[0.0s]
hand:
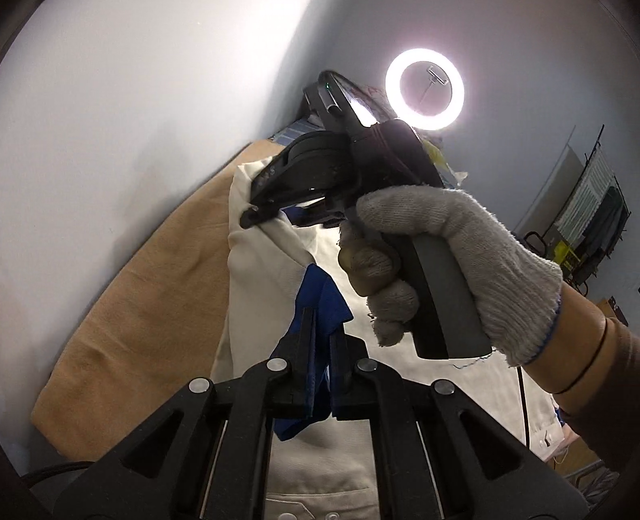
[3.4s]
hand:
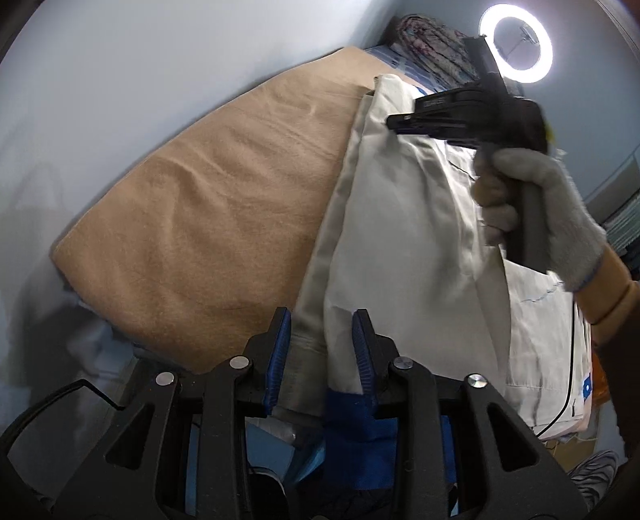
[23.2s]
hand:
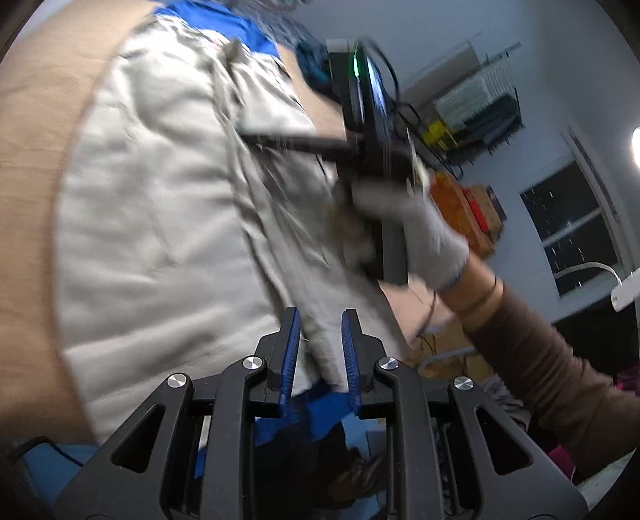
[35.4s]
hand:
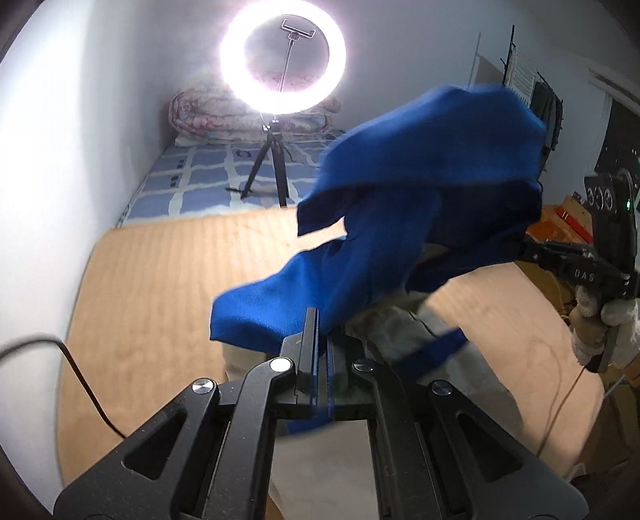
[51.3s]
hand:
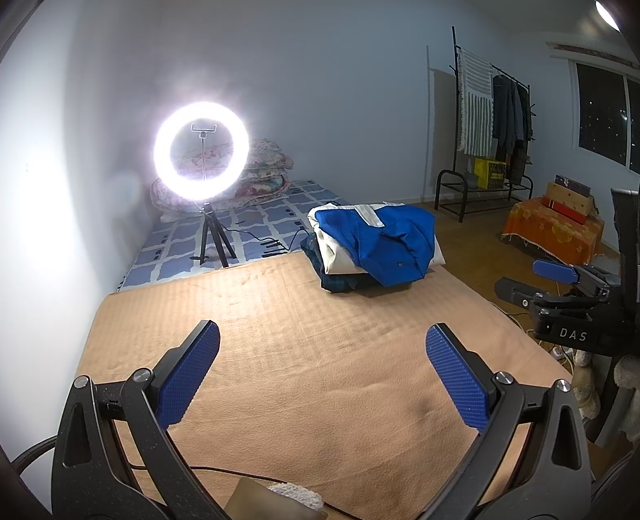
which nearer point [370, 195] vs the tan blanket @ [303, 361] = the tan blanket @ [303, 361]
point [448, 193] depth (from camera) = 85 in
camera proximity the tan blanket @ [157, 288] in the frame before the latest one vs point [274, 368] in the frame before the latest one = point [274, 368] in the frame before the latest one
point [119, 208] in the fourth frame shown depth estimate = 18 in
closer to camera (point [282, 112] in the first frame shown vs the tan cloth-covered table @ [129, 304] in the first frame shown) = the tan cloth-covered table @ [129, 304] in the first frame shown
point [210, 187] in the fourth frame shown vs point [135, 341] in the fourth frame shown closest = point [135, 341] in the fourth frame shown
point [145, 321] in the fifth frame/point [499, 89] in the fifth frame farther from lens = point [499, 89] in the fifth frame
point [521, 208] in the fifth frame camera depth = 51 in
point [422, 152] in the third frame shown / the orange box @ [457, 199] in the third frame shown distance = 49 in
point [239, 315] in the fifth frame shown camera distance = 20 in
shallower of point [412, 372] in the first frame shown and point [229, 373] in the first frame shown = point [229, 373] in the first frame shown
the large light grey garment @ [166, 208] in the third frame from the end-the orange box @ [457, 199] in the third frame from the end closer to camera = the large light grey garment
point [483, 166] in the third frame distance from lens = 105 in
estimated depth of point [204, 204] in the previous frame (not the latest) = 20 in
